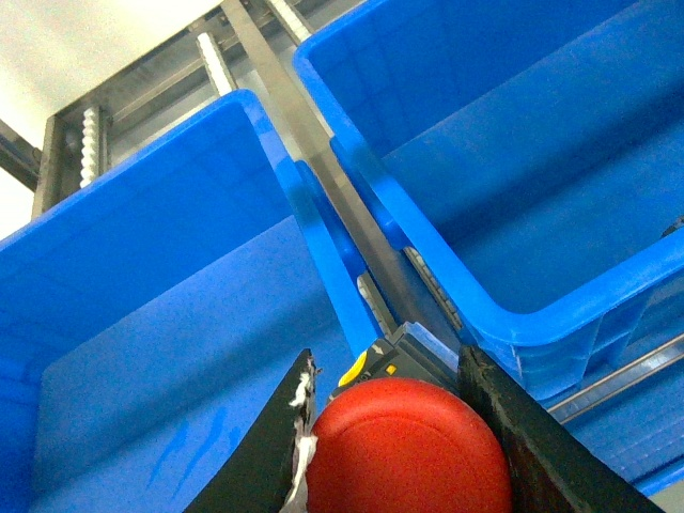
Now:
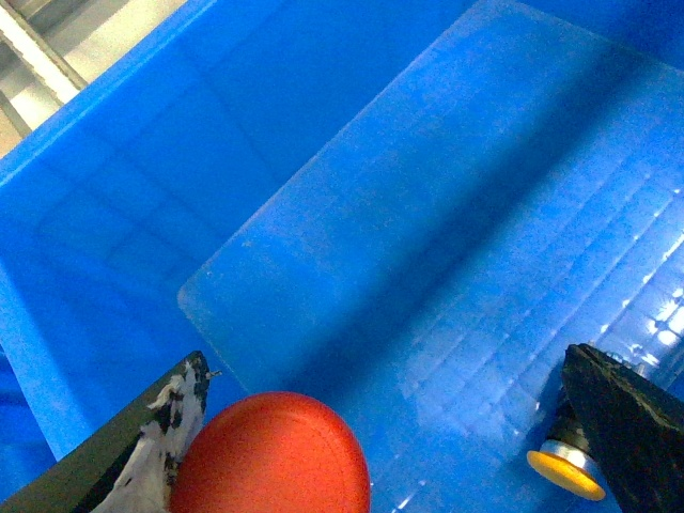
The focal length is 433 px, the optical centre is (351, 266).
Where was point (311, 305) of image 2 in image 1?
[466, 183]
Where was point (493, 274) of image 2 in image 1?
[616, 177]
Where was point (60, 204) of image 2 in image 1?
[340, 65]
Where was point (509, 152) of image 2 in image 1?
[654, 97]
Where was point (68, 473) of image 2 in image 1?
on the gripper
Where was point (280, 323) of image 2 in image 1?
[441, 191]
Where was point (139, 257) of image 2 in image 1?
[363, 123]
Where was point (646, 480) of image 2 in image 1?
on the gripper
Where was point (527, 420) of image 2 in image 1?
hidden
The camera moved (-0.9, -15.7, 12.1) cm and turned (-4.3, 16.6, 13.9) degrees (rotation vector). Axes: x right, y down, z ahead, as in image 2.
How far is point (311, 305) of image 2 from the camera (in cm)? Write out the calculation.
Match in image 1: (466, 183)
Lens distortion: small
Without the rotation = (466, 183) rotated by (4.3, -16.6, -13.9) degrees = (313, 141)
Disparity in y = 141 - 305 = -164 px
Pixels from centre = 141 - 266 = -125 px
Depth = (focal length × move down - pixels from centre × move ahead) / disparity = (433 × (-15.7) - (-125) × 12.1) / (-164) = (-6798.1 - (-1512.5)) / (-164) = -5285.6 / (-164) = 32.2 cm
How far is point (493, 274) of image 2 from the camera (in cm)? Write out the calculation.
Match in image 1: (616, 177)
Lens distortion: small
Without the rotation = (616, 177) rotated by (4.3, -16.6, -13.9) degrees = (442, 113)
Disparity in y = 113 - 274 = -161 px
Pixels from centre = 113 - 266 = -153 px
Depth = (focal length × move down - pixels from centre × move ahead) / disparity = (433 × (-15.7) - (-153) × 12.1) / (-161) = (-6798.1 - (-1851.3)) / (-161) = -4946.8 / (-161) = 30.7 cm
